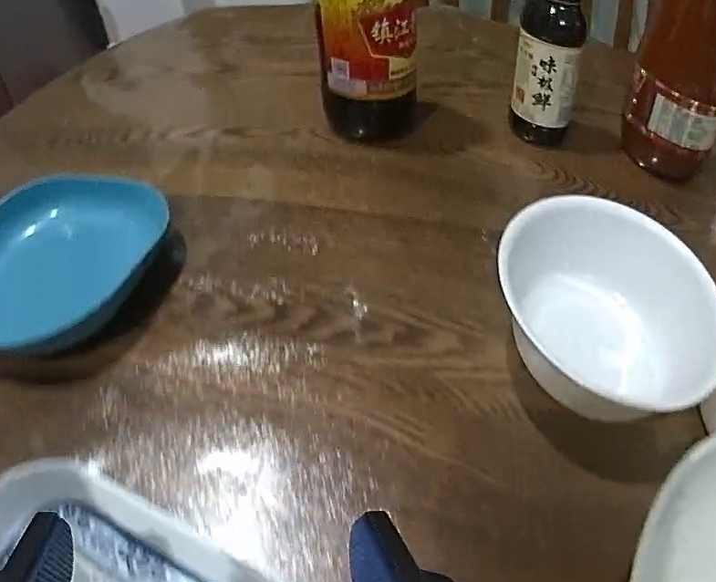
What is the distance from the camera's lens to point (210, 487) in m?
0.215

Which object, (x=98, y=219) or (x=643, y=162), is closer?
(x=98, y=219)

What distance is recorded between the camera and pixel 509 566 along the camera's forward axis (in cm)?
19.8

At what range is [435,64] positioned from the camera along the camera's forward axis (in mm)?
455

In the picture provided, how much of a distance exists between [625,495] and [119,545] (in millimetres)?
217

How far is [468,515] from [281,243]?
174 mm

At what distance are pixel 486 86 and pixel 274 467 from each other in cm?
35.1

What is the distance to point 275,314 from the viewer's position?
0.276m

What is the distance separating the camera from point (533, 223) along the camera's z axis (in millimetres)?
256

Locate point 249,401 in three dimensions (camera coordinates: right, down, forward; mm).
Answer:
(-48, 49, 243)

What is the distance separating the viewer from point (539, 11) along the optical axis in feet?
1.032

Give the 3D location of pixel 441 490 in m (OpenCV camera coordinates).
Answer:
(0.036, 0.079, 0.219)

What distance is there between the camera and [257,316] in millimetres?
275

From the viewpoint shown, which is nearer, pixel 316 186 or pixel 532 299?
pixel 532 299

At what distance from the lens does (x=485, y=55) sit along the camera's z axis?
472mm

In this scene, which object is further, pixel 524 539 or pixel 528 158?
pixel 528 158

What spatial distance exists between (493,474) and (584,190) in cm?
21.2

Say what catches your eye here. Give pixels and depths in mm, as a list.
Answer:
- round wooden table (309, 336): 268 mm
- blue plate (55, 266): 292 mm
